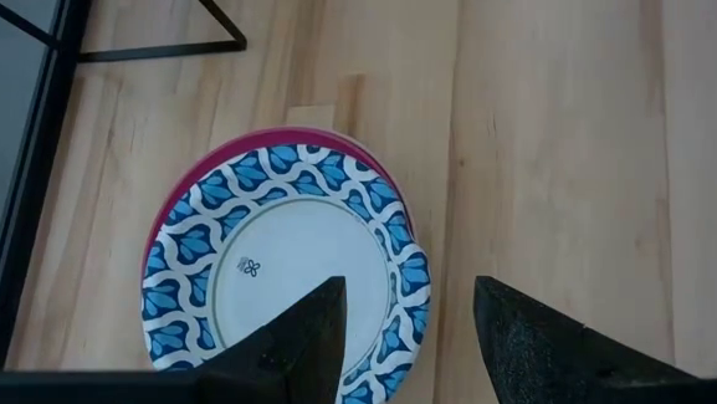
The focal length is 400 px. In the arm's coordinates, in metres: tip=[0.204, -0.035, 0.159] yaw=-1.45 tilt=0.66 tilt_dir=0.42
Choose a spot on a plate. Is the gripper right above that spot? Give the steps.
Plate: pixel (286, 218)
Where the gripper would land: (455, 325)
Gap right in the picture: about -0.118 m
Gap up in the picture: about 0.079 m
Picture right, in the arm's axes = (cos(yaw), sin(yaw)) = (cos(-1.45), sin(-1.45)) = (0.121, -0.993)
Picture up, in the arm's axes = (-sin(yaw), cos(yaw)) = (0.993, 0.121)
Move = gap right * picture right + gap up * picture up = -0.118 * (0.121, -0.993) + 0.079 * (0.993, 0.121) = (0.064, 0.127) m
New position = tip + move = (0.204, -0.035) + (0.064, 0.127) = (0.268, 0.092) m
Length of the move = sqrt(0.064^2 + 0.127^2) = 0.142 m
Lined up (within 0.02 m)? 0.142 >= 0.02, so no
